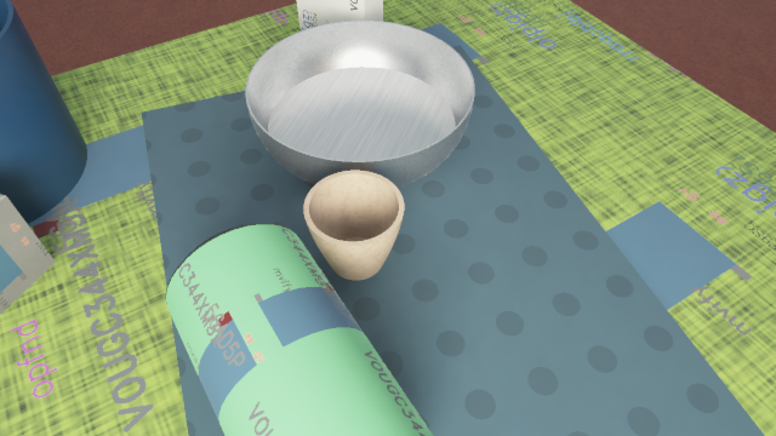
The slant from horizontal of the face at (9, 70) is 90 deg.
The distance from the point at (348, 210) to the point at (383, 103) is 11.0 centimeters.
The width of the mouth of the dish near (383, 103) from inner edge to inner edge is 13.7 centimeters.
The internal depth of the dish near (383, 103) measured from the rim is 3.2 centimeters.
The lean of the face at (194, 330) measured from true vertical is 36 deg.
